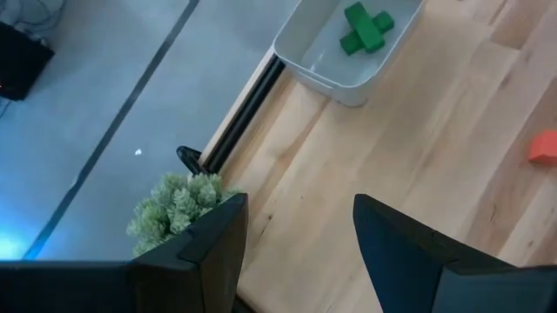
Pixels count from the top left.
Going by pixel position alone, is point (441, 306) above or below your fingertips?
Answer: Below.
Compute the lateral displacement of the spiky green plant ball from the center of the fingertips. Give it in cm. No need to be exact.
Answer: Left: 11 cm.
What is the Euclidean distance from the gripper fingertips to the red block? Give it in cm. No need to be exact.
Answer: 33 cm.
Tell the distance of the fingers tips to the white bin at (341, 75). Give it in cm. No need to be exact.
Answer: 34 cm.
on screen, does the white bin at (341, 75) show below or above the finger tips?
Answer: Above.
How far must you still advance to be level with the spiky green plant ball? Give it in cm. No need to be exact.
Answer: 18 cm.
